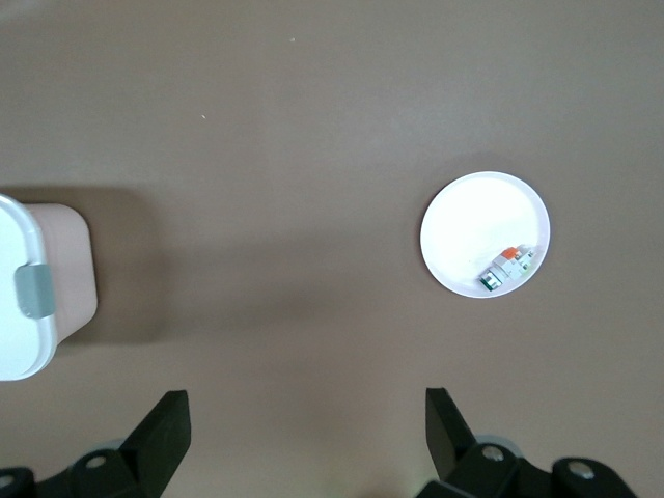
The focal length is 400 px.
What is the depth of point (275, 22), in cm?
55.4
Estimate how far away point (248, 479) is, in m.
0.69
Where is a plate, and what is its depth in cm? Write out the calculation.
Pixel: (488, 212)
Edges: (456, 291), (514, 176)
Span in the image = sqrt((514 - 456)^2 + (291 - 176)^2) = 129 px
Actual span: about 18.4 cm
Depth = focal length * actual span / span in the image = 400 * 18.4 / 129 = 57.1 cm
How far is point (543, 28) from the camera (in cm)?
53.7
